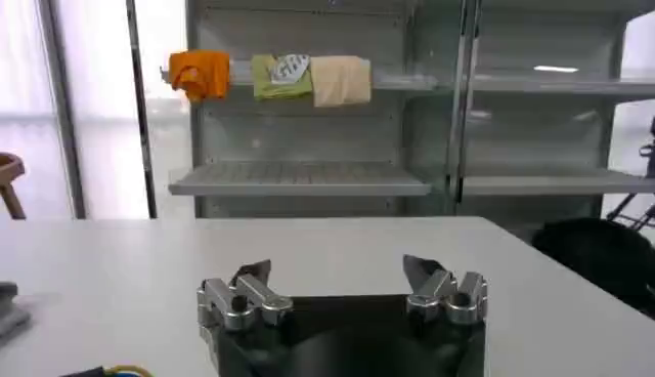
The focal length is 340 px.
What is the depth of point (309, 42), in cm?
144.9
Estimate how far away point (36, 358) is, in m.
0.279
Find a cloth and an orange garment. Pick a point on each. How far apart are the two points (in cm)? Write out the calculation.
Cloth: at (340, 72), depth ≈ 109.8 cm
Orange garment: at (199, 74), depth ≈ 105.2 cm
Offset across the image ≈ 44.2 cm
Depth offset = 109.8 - 105.2 = 4.6 cm
Straight-line distance = √(offset across the image² + depth offset²) = √(44.2² + 4.6²) = 44.4 cm
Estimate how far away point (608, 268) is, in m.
1.130
